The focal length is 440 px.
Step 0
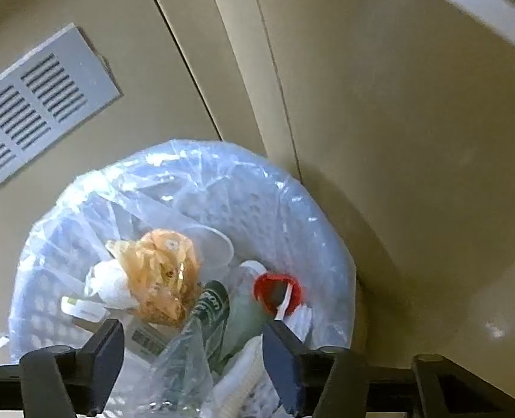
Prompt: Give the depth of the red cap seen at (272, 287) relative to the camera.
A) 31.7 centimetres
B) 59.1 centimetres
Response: A

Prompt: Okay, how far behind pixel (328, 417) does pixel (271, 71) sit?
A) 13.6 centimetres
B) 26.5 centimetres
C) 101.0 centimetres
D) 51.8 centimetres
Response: B

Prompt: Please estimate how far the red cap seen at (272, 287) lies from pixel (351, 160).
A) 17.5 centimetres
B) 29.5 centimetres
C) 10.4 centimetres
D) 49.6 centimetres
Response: C

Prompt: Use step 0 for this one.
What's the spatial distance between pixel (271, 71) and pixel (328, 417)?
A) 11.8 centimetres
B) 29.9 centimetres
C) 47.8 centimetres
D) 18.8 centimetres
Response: B

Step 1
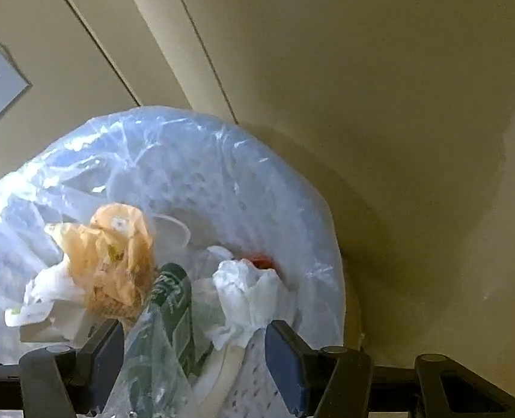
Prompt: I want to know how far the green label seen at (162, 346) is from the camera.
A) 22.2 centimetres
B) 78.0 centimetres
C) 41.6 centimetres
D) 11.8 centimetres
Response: A

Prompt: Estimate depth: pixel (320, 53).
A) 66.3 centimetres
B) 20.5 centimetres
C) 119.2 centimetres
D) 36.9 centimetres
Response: B

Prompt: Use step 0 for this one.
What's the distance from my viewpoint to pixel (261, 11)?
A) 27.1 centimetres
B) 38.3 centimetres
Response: A

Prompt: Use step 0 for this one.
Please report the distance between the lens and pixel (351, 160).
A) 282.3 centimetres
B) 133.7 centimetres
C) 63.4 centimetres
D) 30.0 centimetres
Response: D

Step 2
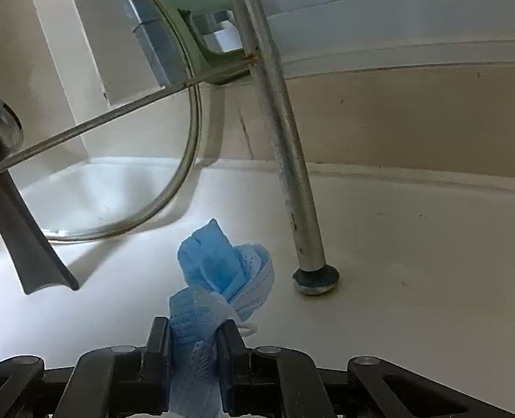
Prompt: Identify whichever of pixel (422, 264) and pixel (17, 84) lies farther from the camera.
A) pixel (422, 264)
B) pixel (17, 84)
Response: B

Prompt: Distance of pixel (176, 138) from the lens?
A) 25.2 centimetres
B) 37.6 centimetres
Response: B

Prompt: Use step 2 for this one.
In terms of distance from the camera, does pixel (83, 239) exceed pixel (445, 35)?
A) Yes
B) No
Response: A

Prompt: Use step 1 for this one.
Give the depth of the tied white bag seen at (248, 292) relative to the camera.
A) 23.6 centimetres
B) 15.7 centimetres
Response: A

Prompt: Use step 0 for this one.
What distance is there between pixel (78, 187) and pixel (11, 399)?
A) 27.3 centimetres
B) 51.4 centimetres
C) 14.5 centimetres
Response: A

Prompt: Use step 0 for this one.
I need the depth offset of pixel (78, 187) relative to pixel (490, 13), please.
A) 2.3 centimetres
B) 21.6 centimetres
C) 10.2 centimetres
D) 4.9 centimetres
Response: B

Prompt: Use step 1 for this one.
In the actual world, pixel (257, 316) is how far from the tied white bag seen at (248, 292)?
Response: 1.4 centimetres

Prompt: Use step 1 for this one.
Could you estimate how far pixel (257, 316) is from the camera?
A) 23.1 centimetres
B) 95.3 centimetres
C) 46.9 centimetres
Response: A

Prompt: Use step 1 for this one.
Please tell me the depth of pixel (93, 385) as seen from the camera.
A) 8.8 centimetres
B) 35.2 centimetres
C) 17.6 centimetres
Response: A

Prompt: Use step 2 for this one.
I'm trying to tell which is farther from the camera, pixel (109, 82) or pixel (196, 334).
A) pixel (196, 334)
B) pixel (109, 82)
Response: B

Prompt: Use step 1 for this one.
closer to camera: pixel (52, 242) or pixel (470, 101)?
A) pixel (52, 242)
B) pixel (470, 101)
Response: B

